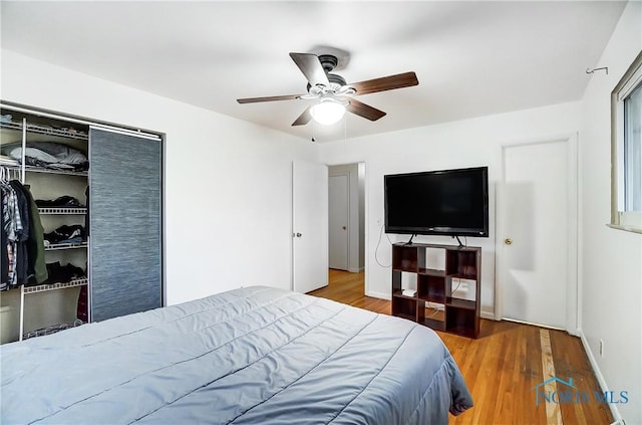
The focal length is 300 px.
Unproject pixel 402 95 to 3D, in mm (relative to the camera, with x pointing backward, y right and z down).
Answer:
(-2854, 768, -1093)

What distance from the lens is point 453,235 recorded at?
3.23 m

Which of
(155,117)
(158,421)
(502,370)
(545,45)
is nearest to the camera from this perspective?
(158,421)

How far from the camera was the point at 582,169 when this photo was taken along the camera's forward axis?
2.81 metres

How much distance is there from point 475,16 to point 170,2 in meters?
1.64

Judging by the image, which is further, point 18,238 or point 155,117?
point 155,117

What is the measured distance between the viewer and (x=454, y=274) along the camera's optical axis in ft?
10.3

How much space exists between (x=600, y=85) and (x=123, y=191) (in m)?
3.84

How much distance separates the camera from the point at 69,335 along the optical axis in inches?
58.8

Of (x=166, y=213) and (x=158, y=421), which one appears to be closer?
(x=158, y=421)

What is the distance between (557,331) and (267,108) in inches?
149

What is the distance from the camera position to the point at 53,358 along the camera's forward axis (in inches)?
49.7

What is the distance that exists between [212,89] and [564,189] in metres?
3.58

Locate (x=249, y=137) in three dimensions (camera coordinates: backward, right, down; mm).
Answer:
(-3740, -883, -926)

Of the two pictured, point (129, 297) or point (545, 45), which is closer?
point (545, 45)

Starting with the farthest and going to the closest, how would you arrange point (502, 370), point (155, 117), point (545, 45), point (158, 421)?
point (155, 117) > point (502, 370) > point (545, 45) > point (158, 421)

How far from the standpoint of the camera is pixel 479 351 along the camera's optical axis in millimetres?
2713

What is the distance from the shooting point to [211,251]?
3.34 meters

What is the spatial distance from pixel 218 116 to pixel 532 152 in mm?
3436

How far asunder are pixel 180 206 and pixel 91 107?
1.08 m

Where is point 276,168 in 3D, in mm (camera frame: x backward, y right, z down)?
(-4113, -604, -598)

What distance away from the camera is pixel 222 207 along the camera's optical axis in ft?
11.3

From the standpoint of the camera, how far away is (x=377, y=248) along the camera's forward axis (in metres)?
4.30
